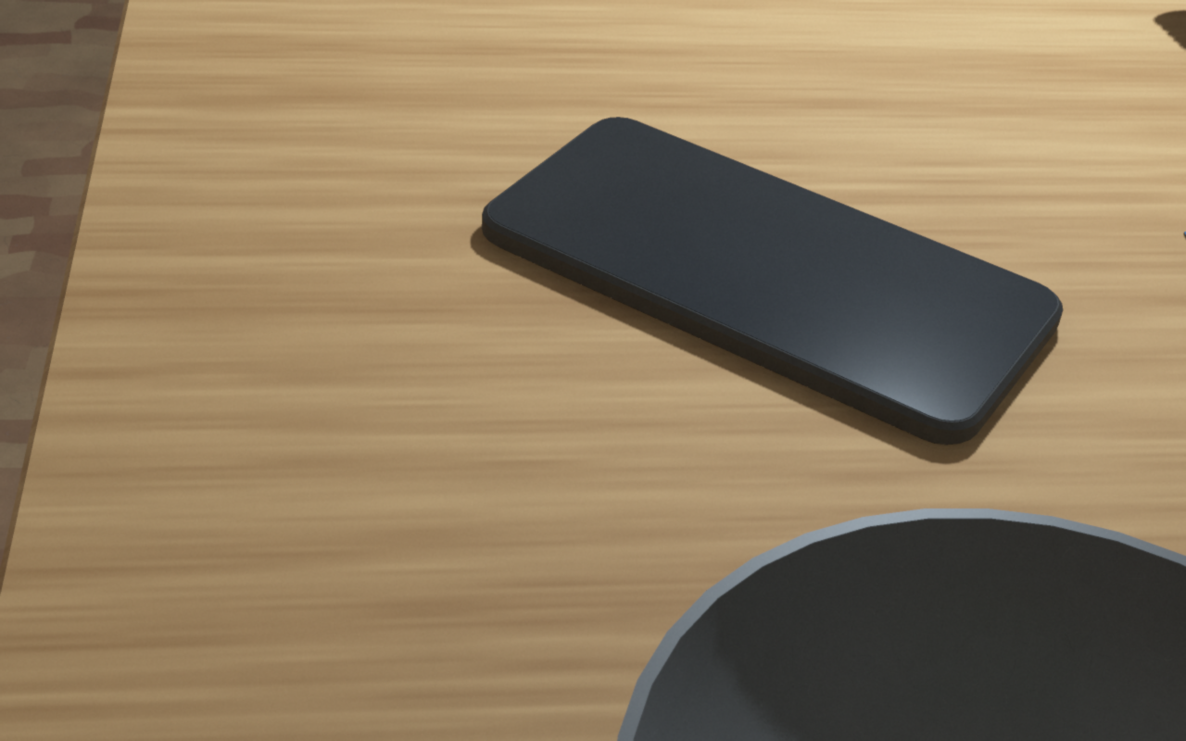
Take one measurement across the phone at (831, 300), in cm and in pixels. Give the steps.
Physical span ≈ 15.9 cm
Opposite edges: (523, 176), (1019, 376)
Apparent span = √((1019 − 523)² + (376 − 176)²) = 535 px
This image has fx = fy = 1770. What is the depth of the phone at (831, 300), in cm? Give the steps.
Depth = focal length × physical span / apparent span = 1770 × 15.9 / 535 = 52.6 cm
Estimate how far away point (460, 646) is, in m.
0.402
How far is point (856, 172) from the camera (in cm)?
56.4
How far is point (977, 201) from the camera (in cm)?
55.5
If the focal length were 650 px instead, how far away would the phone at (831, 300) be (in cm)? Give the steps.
Depth = focal length × physical span / apparent span = 650 × 15.9 / 535 = 19.3 cm
